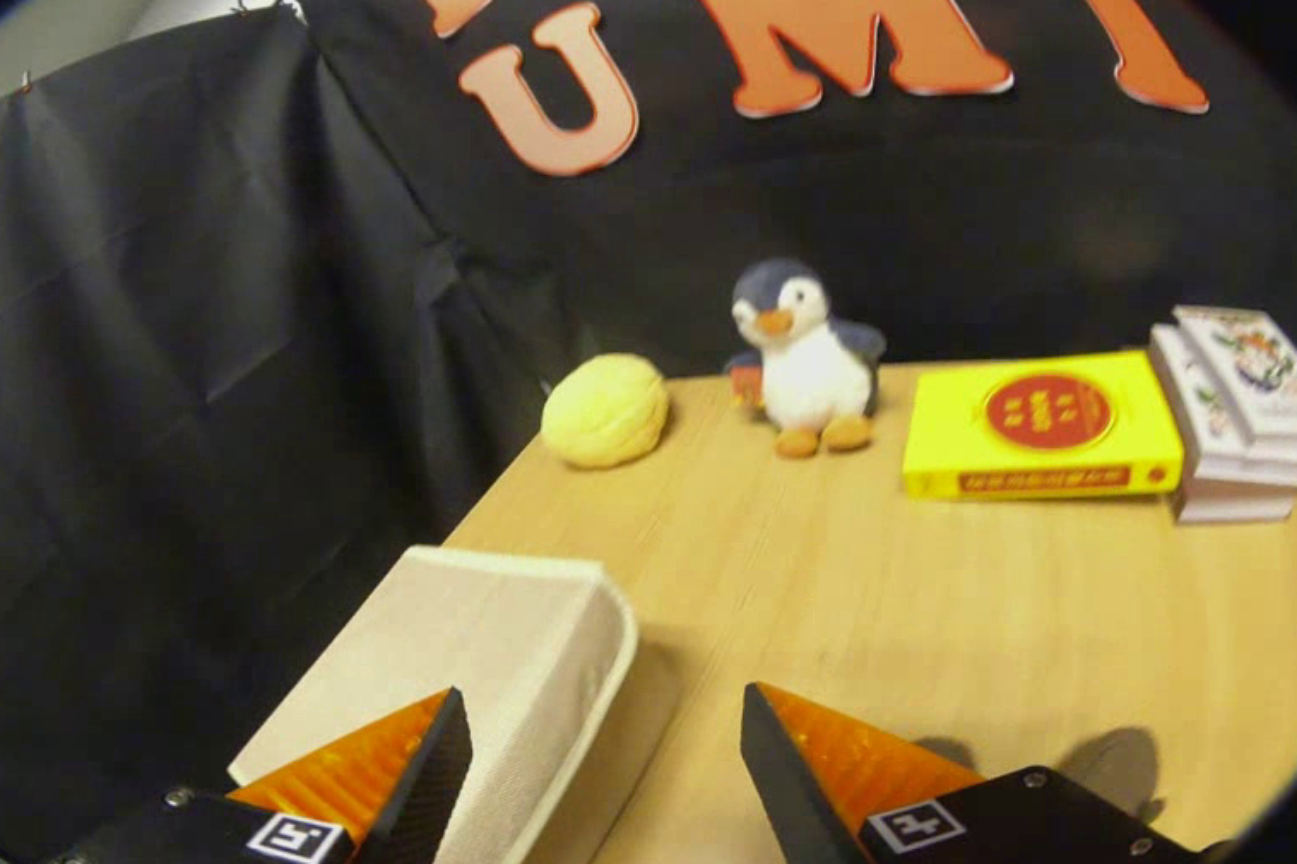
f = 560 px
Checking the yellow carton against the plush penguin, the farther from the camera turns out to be the plush penguin.
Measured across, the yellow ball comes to 16.8 centimetres.
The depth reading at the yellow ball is 71.0 centimetres.
